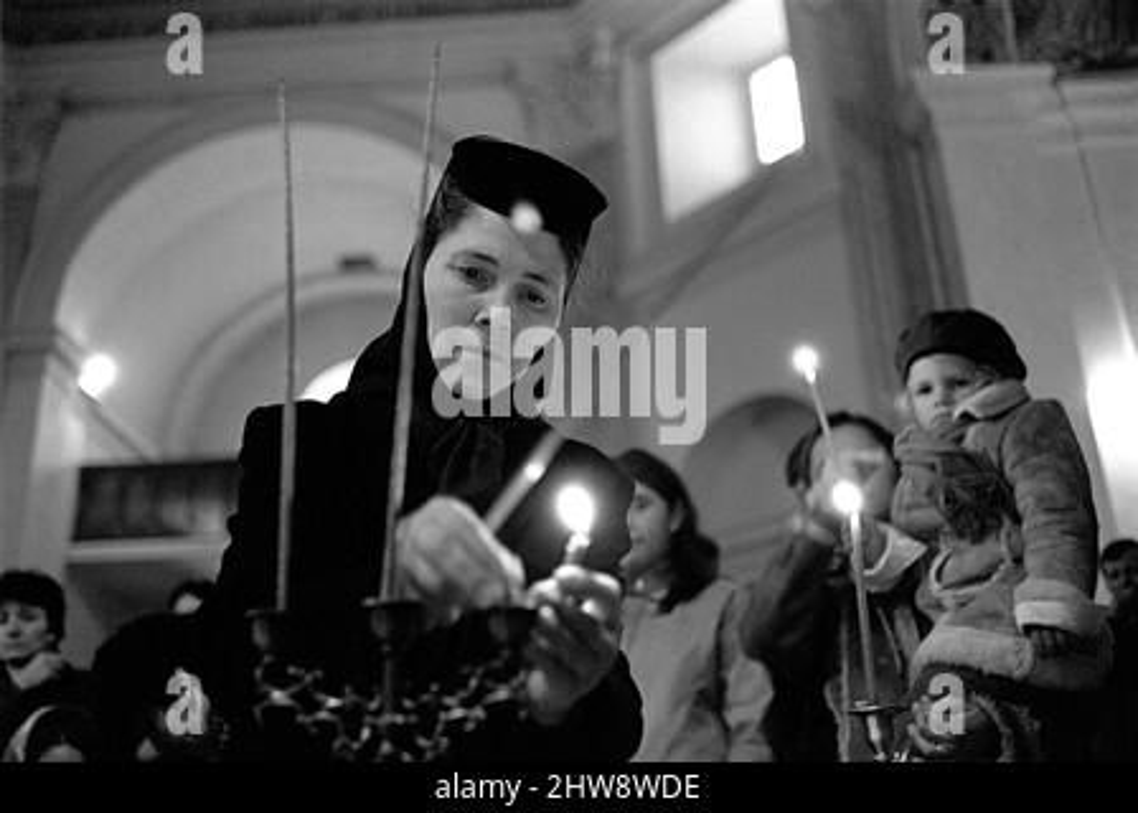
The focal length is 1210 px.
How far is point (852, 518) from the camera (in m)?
1.76
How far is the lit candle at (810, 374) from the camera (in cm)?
206.2
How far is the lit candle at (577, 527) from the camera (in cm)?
113.4
